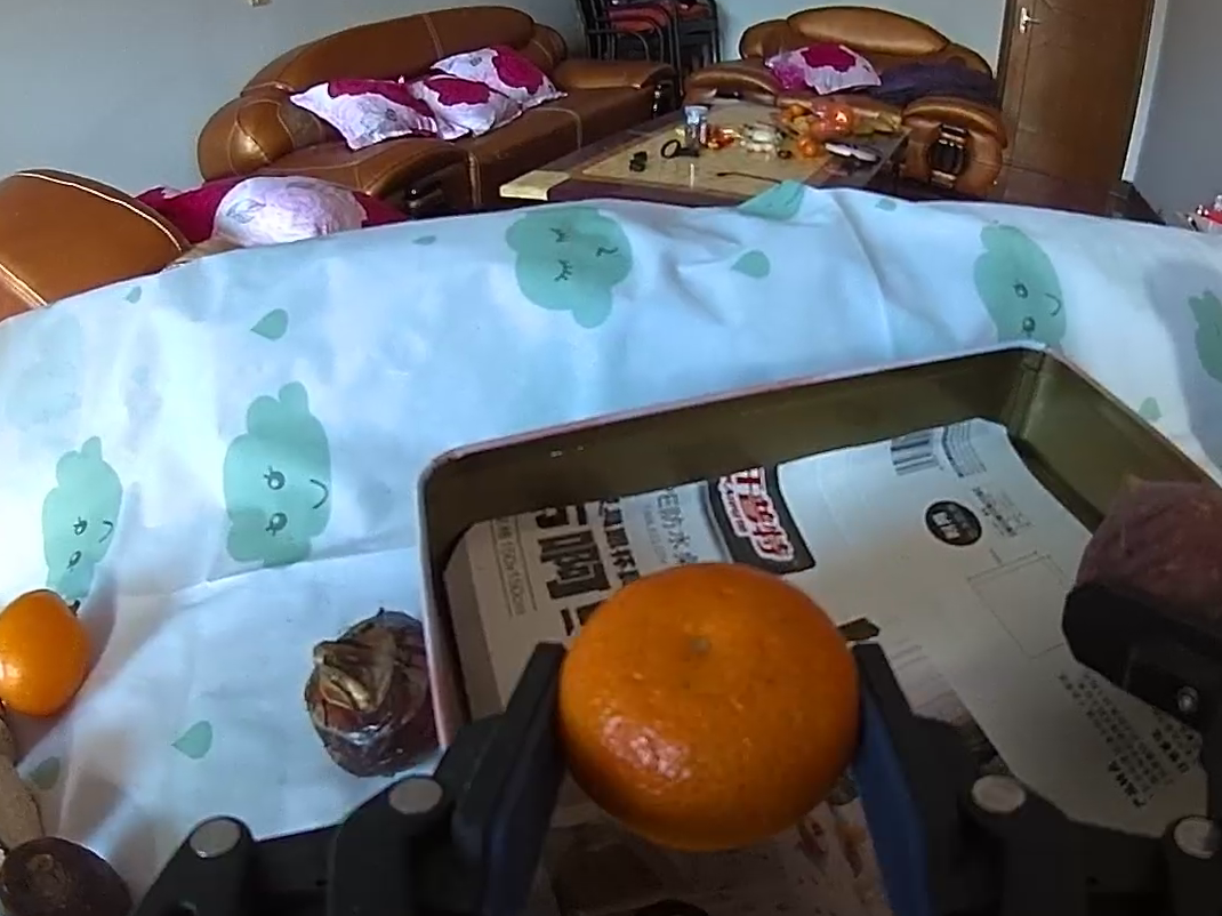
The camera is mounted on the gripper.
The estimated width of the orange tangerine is four centimetres.
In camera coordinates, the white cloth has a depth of twenty centimetres.
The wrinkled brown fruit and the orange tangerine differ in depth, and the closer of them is the orange tangerine.
